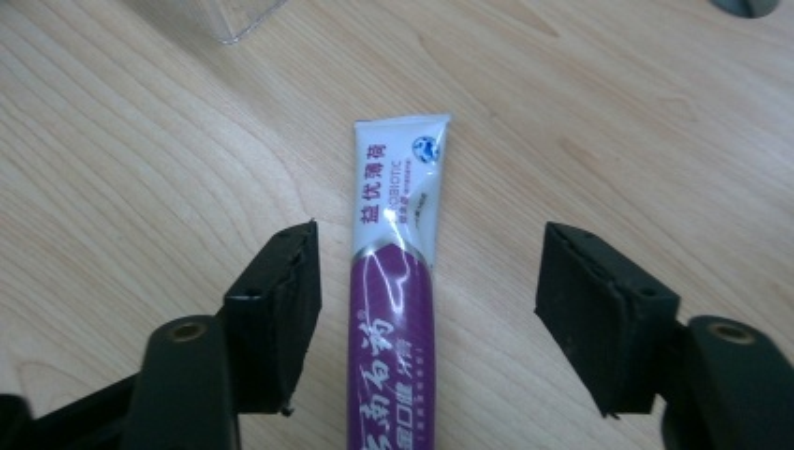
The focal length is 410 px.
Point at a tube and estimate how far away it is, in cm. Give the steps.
Position in the image: (394, 282)
Endpoints: (351, 280), (432, 283)
Size in pixels = √((432 - 351)² + (283 - 280)²) = 81 px
Physical size ≈ 3.2 cm
Distance from the camera = focal length × physical size / size in pixels = 410 × 3.2 / 81 = 16.2 cm
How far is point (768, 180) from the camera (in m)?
0.204
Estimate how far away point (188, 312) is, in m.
0.170
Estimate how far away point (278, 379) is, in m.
0.070
